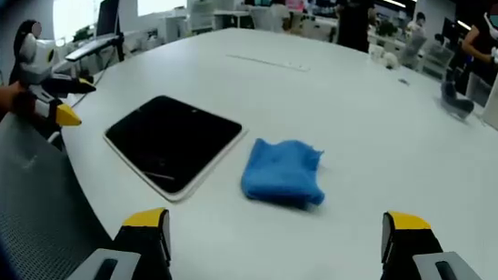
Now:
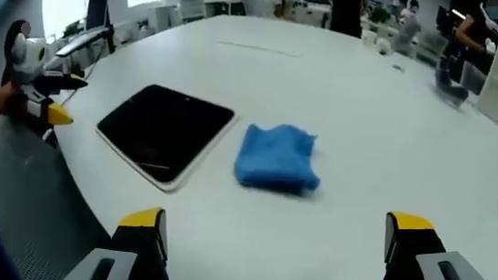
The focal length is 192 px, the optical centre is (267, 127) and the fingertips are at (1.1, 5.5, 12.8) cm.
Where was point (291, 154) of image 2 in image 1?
[297, 169]
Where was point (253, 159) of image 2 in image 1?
[259, 173]
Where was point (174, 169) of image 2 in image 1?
[181, 180]
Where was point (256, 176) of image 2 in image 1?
[262, 190]
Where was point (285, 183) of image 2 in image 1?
[290, 197]
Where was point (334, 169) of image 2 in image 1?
[339, 183]
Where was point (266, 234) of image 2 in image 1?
[270, 246]
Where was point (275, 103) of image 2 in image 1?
[282, 117]
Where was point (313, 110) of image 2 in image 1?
[320, 125]
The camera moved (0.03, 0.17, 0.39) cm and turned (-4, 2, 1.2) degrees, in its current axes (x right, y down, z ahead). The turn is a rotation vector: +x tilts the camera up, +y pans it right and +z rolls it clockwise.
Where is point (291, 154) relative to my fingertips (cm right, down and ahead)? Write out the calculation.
In image 1: (297, 169)
Lens distortion: small
With the camera's turn undone = (297, 169) rotated by (4, -2, -1.2) degrees = (291, 154)
Parallax in x = 291 - 291 = 0 px, too small to triangulate
Estimated depth ≈ 21.0 cm
Right of the camera = (x - centre x) · depth / focal length = (291 - 267) · 21.0 / 192 = 2.6 cm
Down from the camera = (y - centre y) · depth / focal length = (154 - 127) · 21.0 / 192 = 3.0 cm
From the fingertips = (right, down, depth) - fingertips = (2.6, 3.0, 21.0) - (1.1, 5.5, 12.8) = (1.5, -2.5, 8.2) cm
Would the fingertips close on that exact spot? no
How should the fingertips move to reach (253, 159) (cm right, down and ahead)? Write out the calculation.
In image 1: (259, 173)
Lens distortion: small
With the camera's turn undone = (259, 173) rotated by (4, -2, -1.2) degrees = (253, 159)
Parallax in x = 253 - 253 = 0 px, too small to triangulate
Estimated depth ≈ 21.1 cm
Right of the camera = (x - centre x) · depth / focal length = (253 - 267) · 21.1 / 192 = -1.5 cm
Down from the camera = (y - centre y) · depth / focal length = (159 - 127) · 21.1 / 192 = 3.5 cm
From the fingertips = (right, down, depth) - fingertips = (-1.5, 3.5, 21.1) - (1.1, 5.5, 12.8) = (-2.6, -2.0, 8.3) cm
Would the fingertips close on that exact spot? no
